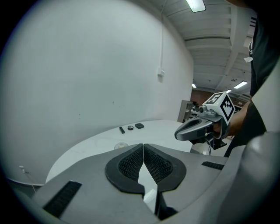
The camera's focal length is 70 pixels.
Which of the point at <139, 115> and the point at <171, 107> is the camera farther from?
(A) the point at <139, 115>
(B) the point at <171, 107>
B
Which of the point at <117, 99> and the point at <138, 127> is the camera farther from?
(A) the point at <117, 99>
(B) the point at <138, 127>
B
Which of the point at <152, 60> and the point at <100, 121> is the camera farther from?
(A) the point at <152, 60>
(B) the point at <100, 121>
A
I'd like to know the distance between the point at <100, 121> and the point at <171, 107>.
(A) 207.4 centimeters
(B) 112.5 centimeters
B
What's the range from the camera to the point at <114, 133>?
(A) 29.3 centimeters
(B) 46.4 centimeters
B
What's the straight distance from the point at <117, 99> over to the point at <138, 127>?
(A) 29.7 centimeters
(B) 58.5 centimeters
A
